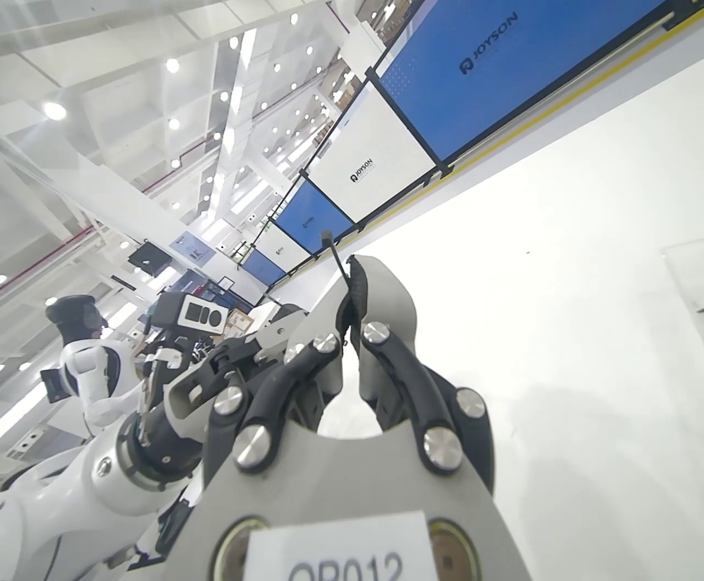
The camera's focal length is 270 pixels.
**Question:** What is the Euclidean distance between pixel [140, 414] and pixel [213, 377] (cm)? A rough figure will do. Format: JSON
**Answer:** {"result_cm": 7}

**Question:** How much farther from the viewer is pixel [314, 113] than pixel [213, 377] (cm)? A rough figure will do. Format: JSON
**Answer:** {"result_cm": 575}

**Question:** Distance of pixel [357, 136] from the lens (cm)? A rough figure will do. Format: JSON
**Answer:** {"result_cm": 236}

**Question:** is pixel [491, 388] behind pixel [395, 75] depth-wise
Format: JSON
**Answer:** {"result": false}

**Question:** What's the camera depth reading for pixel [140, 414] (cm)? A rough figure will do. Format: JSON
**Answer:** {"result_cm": 18}

